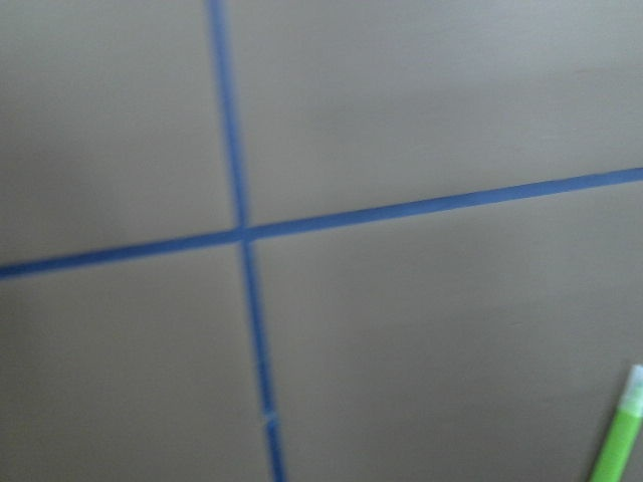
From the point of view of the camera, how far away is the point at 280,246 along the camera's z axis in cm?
33.8

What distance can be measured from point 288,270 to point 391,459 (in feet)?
0.525

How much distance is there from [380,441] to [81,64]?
0.345 meters

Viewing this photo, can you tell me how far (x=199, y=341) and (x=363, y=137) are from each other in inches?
7.46

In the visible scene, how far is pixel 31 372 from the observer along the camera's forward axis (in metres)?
0.333

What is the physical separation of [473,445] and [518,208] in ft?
0.590

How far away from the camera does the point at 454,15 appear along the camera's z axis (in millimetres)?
337

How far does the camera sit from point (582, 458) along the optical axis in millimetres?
353

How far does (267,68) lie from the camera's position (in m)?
0.333

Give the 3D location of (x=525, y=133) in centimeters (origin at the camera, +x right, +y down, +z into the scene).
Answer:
(14.9, -8.1, 34.2)

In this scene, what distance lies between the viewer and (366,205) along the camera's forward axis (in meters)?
0.339

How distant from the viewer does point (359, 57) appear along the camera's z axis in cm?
33.6

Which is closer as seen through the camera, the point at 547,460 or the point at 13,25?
the point at 13,25

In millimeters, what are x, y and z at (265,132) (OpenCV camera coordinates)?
(-40, -80, 335)

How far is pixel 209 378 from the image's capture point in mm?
339

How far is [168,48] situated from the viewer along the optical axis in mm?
330

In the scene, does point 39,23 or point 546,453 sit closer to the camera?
point 39,23

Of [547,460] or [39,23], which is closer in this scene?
[39,23]

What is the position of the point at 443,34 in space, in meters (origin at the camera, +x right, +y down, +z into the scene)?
(0.088, -0.151, 0.338)

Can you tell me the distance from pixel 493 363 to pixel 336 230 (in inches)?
6.04

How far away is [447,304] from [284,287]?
12.0cm
